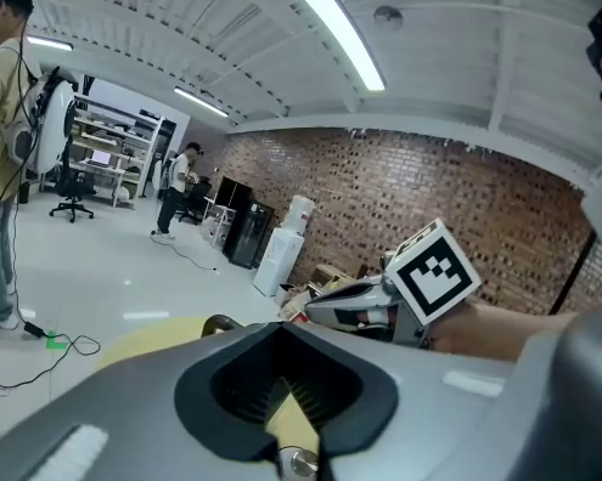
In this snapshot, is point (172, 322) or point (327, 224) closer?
point (172, 322)

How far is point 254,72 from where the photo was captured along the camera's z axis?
2127mm

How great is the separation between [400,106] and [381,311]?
104.65 inches

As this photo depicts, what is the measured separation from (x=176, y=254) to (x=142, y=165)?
7.585ft

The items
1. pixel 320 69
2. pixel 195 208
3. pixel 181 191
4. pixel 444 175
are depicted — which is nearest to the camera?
pixel 444 175

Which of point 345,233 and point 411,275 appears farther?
point 345,233

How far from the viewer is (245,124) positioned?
3.717 meters

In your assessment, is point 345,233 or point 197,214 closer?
point 345,233

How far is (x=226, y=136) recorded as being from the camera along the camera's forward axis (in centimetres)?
421.6

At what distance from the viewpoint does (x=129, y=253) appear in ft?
5.326

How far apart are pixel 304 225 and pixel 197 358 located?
2171 millimetres

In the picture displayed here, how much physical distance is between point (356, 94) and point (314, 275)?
93.77 inches

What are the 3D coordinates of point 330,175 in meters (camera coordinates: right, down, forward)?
(0.385, -0.841, 2.295)

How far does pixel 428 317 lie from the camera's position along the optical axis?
14.0 centimetres

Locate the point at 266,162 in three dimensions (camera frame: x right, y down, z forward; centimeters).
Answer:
(-59.3, -140.2, 307.3)

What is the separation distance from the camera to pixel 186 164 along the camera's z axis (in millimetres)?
2232

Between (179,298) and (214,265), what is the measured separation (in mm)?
943

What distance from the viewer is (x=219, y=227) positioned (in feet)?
9.572

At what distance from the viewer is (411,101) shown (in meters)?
1.717

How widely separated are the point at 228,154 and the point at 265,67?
7.920ft

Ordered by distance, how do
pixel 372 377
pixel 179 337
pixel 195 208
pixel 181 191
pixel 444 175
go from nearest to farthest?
pixel 372 377 → pixel 179 337 → pixel 444 175 → pixel 181 191 → pixel 195 208

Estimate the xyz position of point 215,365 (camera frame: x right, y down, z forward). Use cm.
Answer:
(-3.6, 5.4, 6.6)

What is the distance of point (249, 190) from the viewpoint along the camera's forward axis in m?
3.155
